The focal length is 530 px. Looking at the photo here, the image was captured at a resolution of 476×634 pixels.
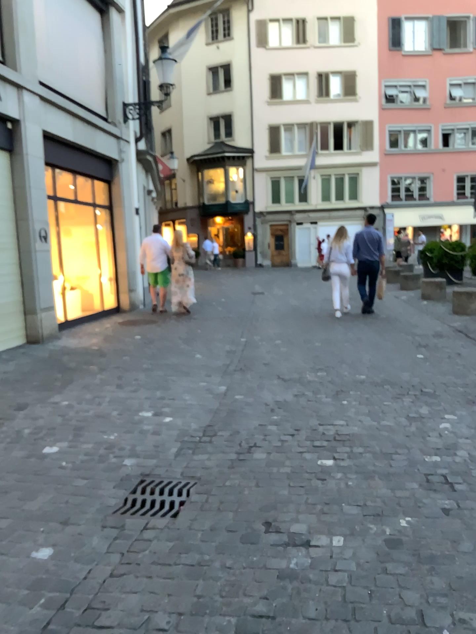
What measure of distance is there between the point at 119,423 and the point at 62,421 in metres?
0.46

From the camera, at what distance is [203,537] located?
8.25 ft

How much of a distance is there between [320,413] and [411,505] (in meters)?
1.55

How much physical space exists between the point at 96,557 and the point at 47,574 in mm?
217

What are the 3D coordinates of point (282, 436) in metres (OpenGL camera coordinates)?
(0.33, -0.90, -3.79)

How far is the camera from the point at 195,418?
14.1 feet

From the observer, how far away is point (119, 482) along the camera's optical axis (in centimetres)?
316

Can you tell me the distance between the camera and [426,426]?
3.79m

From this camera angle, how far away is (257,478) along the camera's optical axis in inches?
124

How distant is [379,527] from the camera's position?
250cm

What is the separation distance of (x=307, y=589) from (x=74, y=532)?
3.92 ft

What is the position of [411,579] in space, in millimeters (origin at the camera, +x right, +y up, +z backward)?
(690, -1066, -2107)

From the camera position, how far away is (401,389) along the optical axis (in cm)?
473

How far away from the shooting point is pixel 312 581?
212cm

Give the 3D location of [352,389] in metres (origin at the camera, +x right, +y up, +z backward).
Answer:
(1.04, -0.71, -4.82)

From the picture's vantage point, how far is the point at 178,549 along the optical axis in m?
2.42
